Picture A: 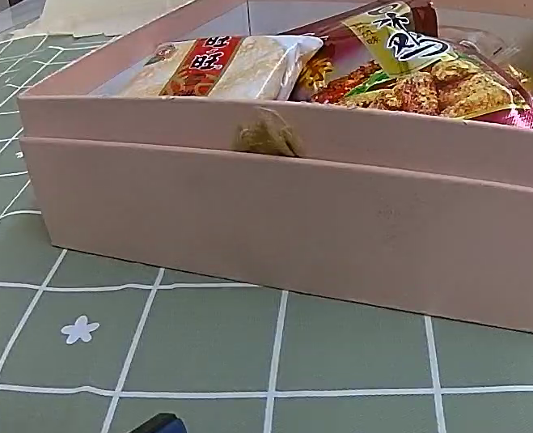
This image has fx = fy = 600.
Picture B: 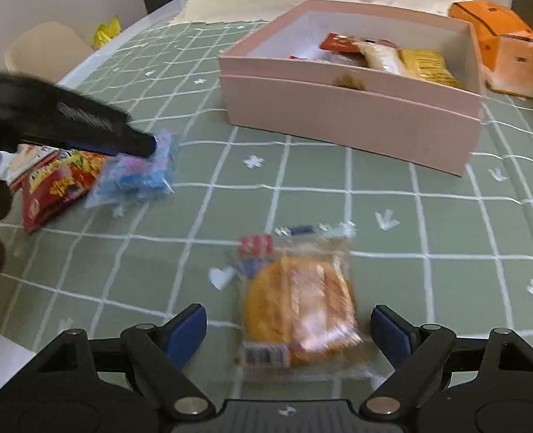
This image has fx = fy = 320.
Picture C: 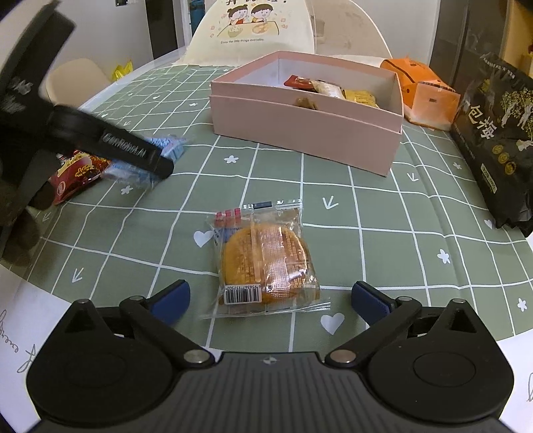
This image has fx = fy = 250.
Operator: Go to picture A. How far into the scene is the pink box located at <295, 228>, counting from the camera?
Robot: ~0.184 m
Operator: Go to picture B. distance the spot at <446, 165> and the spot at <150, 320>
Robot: ~0.216 m
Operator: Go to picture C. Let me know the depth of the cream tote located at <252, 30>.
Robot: ~0.450 m
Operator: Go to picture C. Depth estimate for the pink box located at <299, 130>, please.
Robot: ~0.225 m
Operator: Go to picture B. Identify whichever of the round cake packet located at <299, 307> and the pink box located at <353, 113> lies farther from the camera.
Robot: the pink box
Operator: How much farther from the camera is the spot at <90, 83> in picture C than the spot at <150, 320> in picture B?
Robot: 0.713 m
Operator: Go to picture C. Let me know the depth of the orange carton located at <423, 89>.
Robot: ~0.268 m
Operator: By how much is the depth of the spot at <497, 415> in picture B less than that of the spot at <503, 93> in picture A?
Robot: 0.174 m
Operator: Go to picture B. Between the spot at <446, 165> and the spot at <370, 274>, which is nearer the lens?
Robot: the spot at <370, 274>
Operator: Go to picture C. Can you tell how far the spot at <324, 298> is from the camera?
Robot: ~0.147 m
